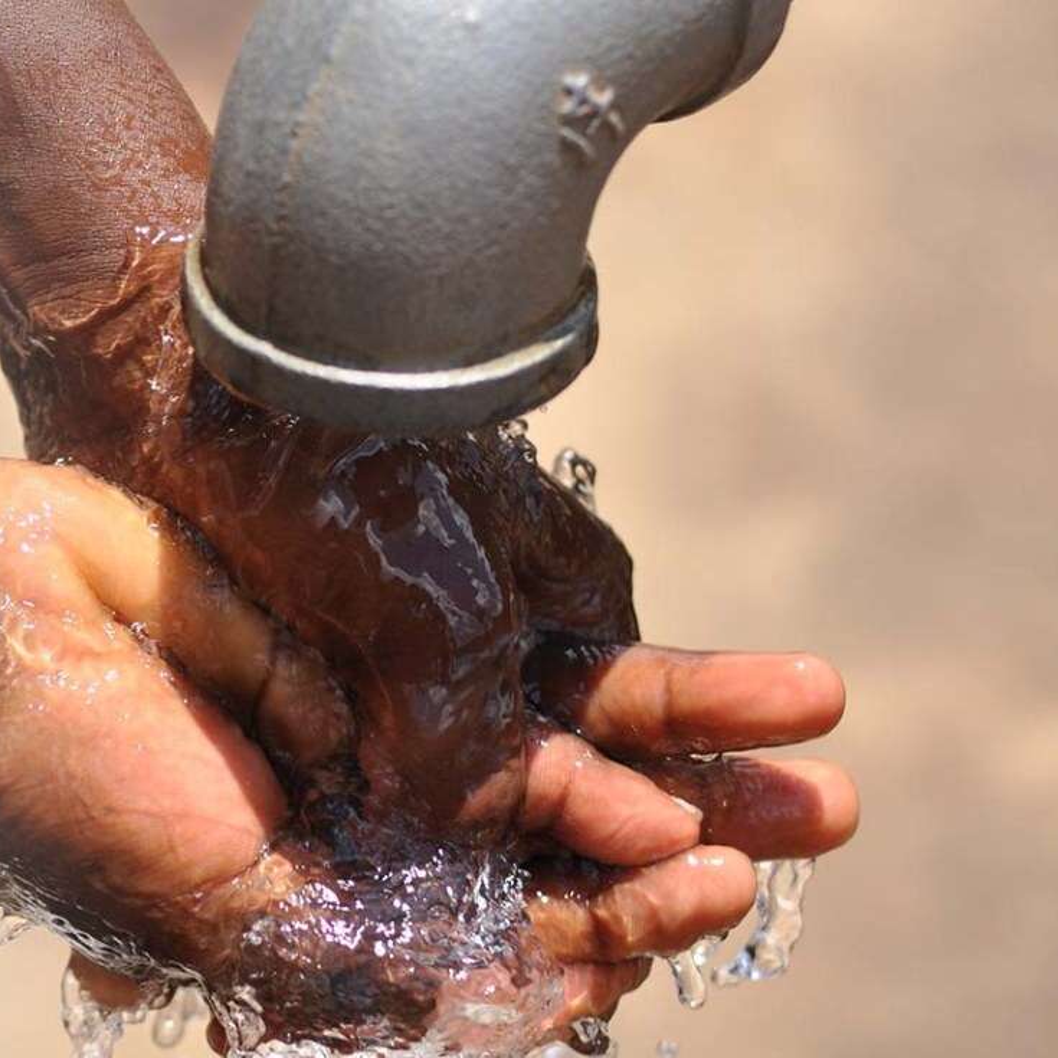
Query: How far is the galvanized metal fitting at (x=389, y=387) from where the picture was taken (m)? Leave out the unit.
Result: 0.481
